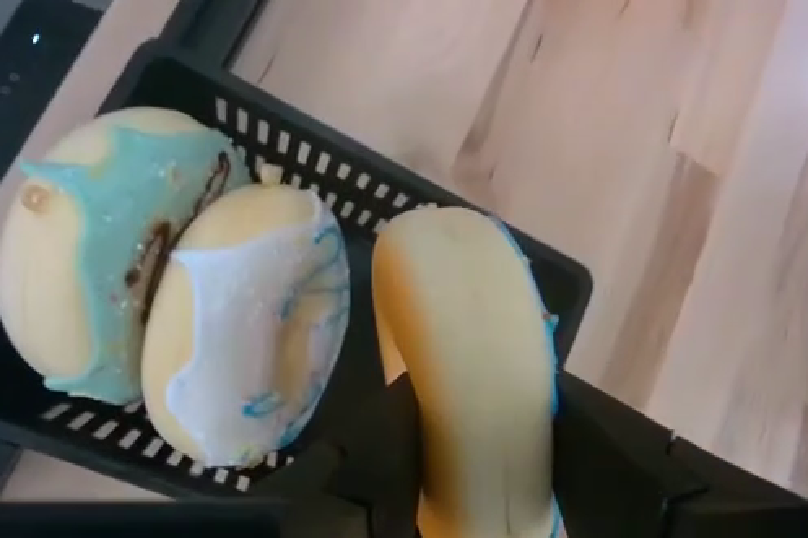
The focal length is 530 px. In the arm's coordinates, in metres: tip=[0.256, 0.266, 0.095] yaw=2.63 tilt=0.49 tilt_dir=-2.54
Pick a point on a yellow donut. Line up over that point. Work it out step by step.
Yellow donut: pixel (469, 382)
Going straight down, the gripper lands at: (487, 390)
Error right in the image ≈ -0.011 m
Error up in the image ≈ 0.003 m
Image right, in the arm's axes = (cos(yaw), sin(yaw)) = (cos(2.63), sin(2.63)) = (-0.872, 0.490)
Image up, in the arm's axes = (-sin(yaw), cos(yaw)) = (-0.490, -0.872)
Move = error right × image right + error up × image up = -0.011 × (-0.872, 0.490) + 0.003 × (-0.490, -0.872) = (0.008, -0.008) m
New position = tip + move = (0.256, 0.266) + (0.008, -0.008) = (0.264, 0.258) m
Distance to move = √(0.008² + (-0.008)²) = 0.011 m
Lined up before moving (within 0.02 m)? 0.011 < 0.02, so yes
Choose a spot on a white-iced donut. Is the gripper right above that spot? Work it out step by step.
White-iced donut: pixel (249, 351)
Going straight down, the gripper lands at: (487, 390)
Error right in the image ≈ -0.051 m
Error up in the image ≈ 0.008 m
Image right, in the arm's axes = (cos(yaw), sin(yaw)) = (cos(2.63), sin(2.63)) = (-0.872, 0.490)
Image up, in the arm's axes = (-sin(yaw), cos(yaw)) = (-0.490, -0.872)
Move = error right × image right + error up × image up = -0.051 × (-0.872, 0.490) + 0.008 × (-0.490, -0.872) = (0.041, -0.032) m
New position = tip + move = (0.256, 0.266) + (0.041, -0.032) = (0.297, 0.234) m
Distance to move = √(0.041² + (-0.032)²) = 0.052 m
Lined up (within 0.02 m)? 0.052 ≥ 0.02, so no
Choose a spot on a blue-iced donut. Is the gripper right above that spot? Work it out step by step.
Blue-iced donut: pixel (95, 244)
Going straight down, the gripper lands at: (487, 390)
Error right in the image ≈ -0.083 m
Error up in the image ≈ 0.031 m
Image right, in the arm's axes = (cos(yaw), sin(yaw)) = (cos(2.63), sin(2.63)) = (-0.872, 0.490)
Image up, in the arm's axes = (-sin(yaw), cos(yaw)) = (-0.490, -0.872)
Move = error right × image right + error up × image up = -0.083 × (-0.872, 0.490) + 0.031 × (-0.490, -0.872) = (0.057, -0.068) m
New position = tip + move = (0.256, 0.266) + (0.057, -0.068) = (0.313, 0.198) m
Distance to move = √(0.057² + (-0.068)²) = 0.089 m
Lined up (within 0.02 m)? 0.089 ≥ 0.02, so no
